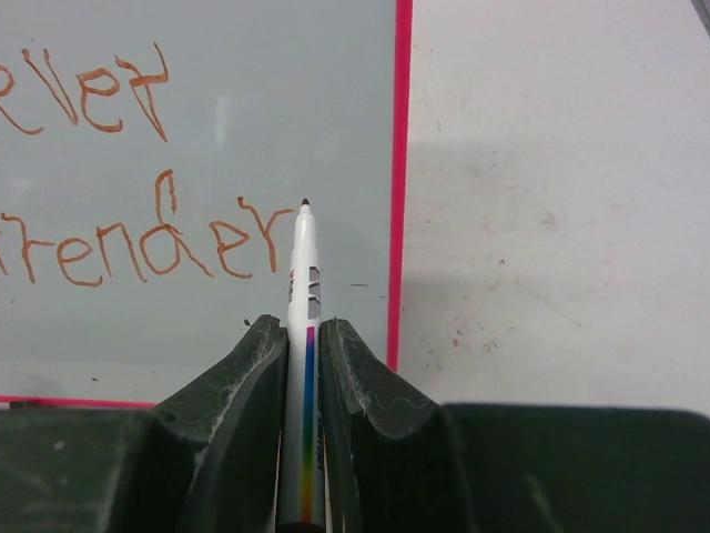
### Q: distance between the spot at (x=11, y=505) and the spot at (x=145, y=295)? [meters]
0.246 meters

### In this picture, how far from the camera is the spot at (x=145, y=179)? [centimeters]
21.8 centimeters

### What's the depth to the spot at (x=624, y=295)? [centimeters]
34.8 centimeters

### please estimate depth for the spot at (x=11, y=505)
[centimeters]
2.6 centimeters

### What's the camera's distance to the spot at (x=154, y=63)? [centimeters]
19.0 centimeters

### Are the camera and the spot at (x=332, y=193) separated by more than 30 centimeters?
nope

